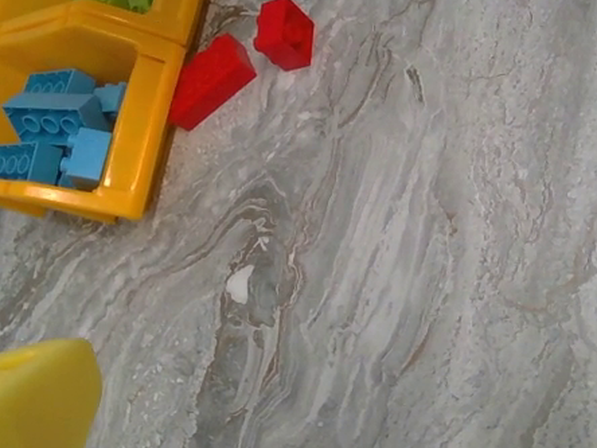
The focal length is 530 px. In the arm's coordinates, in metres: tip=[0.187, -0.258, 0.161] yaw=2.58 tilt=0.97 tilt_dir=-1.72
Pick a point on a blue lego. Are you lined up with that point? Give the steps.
Blue lego: at (50, 117)
Spot straight below the gripper: (543, 386)
Offset right in the image ≈ -0.284 m
Offset up in the image ≈ 0.170 m
Image right, in the arm's axes = (cos(yaw), sin(yaw)) = (cos(2.58), sin(2.58)) = (-0.846, 0.533)
Image up, in the arm's axes = (-sin(yaw), cos(yaw)) = (-0.533, -0.846)
Move = offset right × image right + offset up × image up = -0.284 × (-0.846, 0.533) + 0.170 × (-0.533, -0.846) = (0.150, -0.295) m
Goal = tip + move = (0.187, -0.258) + (0.150, -0.295) = (0.337, -0.553) m
Distance to move = √(0.150² + (-0.295)²) = 0.331 m
Lined up (within 0.02 m)? 0.331 ≥ 0.02, so no
